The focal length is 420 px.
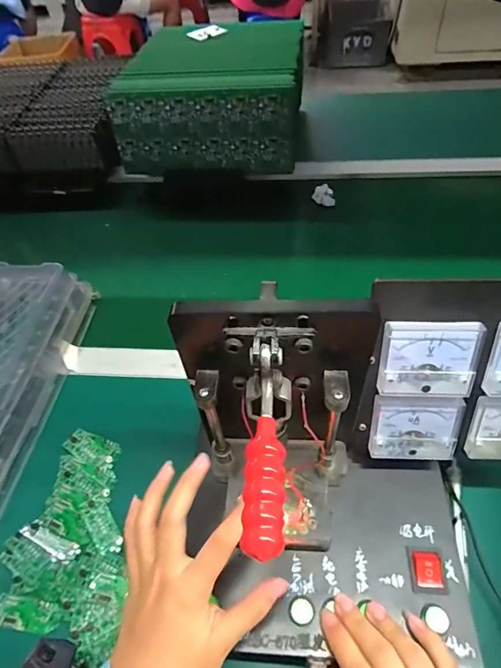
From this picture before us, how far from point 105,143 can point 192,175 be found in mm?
185

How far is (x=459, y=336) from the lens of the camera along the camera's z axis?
0.29 meters

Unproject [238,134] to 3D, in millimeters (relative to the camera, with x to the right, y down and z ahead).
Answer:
(-19, -328, 687)

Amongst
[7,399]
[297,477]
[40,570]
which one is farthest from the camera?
[7,399]

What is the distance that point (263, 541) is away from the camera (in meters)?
0.18

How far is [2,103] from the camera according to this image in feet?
2.70

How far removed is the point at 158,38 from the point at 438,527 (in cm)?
91.9

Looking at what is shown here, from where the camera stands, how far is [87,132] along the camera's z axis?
2.359 feet

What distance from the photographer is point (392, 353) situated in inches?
11.76

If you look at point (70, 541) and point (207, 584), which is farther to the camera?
point (70, 541)

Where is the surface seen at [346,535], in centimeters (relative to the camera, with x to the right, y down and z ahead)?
(7.7, 16.0, 33.3)

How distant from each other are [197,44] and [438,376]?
0.78m

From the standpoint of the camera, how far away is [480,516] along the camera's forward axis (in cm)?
41.5

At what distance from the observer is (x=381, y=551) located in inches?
12.76

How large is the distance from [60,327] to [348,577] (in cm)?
42.0

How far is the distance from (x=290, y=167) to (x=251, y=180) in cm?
7.3

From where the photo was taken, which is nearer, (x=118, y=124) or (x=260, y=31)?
(x=118, y=124)

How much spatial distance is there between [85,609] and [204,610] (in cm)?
14.2

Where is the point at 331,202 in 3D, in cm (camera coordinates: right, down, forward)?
(13.8, -22.4, 71.0)

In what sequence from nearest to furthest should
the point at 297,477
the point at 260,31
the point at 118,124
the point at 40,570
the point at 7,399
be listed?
the point at 297,477, the point at 40,570, the point at 7,399, the point at 118,124, the point at 260,31

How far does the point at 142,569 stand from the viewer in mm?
290

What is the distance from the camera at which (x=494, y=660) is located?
321 mm

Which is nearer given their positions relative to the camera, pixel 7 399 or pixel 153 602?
pixel 153 602
